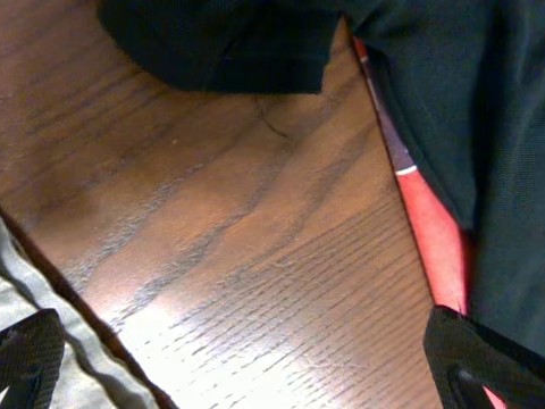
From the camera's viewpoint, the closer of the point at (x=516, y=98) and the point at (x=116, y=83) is the point at (x=116, y=83).
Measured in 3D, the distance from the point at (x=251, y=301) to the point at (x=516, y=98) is 13.6 centimetres.
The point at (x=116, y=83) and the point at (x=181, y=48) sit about 3.5 centimetres from each other.
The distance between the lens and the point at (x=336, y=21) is 12.8 centimetres.
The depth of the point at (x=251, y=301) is 15.3 centimetres.
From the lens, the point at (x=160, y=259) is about 14.1 centimetres away.
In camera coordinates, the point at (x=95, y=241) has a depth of 13.3 centimetres.
